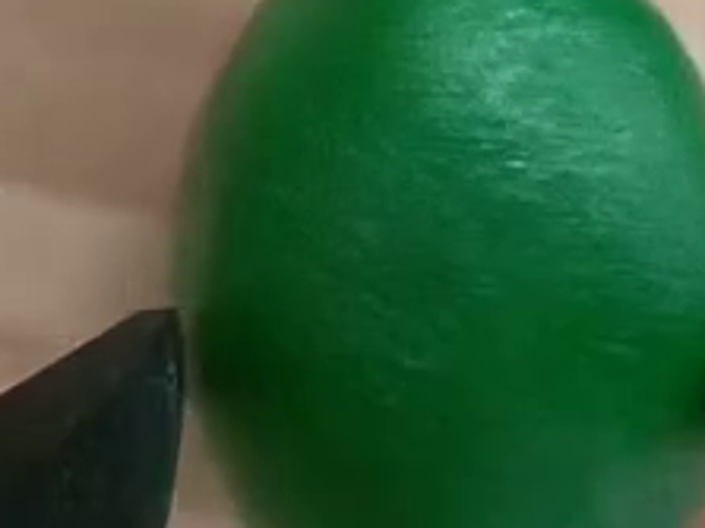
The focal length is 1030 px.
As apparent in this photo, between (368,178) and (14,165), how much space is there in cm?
7.0

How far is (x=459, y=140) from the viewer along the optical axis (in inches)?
3.88

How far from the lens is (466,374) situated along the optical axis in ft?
0.330

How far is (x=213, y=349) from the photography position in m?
0.109

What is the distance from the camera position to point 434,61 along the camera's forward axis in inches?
3.91

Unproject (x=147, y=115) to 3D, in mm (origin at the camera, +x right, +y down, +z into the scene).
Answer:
(-30, -22, 150)

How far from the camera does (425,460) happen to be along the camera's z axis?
4.02 inches

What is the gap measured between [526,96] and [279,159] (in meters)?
0.025

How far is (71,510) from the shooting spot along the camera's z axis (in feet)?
0.255

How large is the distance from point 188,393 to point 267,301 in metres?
0.019

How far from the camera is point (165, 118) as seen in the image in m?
0.150

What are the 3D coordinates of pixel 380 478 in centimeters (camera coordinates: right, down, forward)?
(0.3, 2.1, 10.3)

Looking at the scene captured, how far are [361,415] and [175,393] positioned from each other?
0.73 inches

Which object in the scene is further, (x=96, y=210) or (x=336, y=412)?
(x=96, y=210)

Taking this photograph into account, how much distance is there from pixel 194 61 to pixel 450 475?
0.250 ft

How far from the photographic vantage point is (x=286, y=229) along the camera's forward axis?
10.3 cm

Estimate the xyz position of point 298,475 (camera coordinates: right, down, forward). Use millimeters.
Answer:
(-5, 21, 107)

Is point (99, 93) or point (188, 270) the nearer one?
point (188, 270)

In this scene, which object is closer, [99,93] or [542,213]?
[542,213]

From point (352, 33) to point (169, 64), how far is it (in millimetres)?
54

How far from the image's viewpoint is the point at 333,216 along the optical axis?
101 mm
